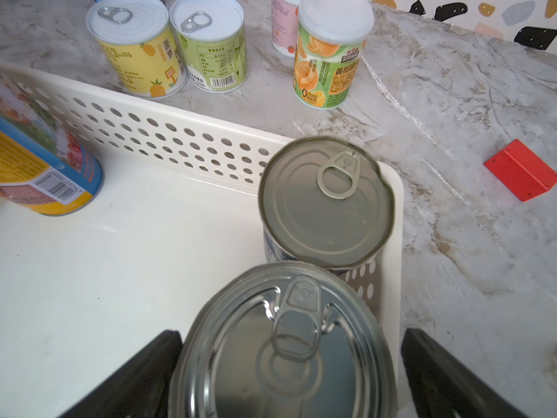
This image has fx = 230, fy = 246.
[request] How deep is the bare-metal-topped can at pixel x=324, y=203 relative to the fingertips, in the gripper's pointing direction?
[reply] 2.0 in
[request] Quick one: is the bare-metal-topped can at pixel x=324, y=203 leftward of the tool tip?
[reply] no
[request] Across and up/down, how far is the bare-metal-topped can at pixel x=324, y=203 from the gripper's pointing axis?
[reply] right by 0.6 in, then up by 1.3 in
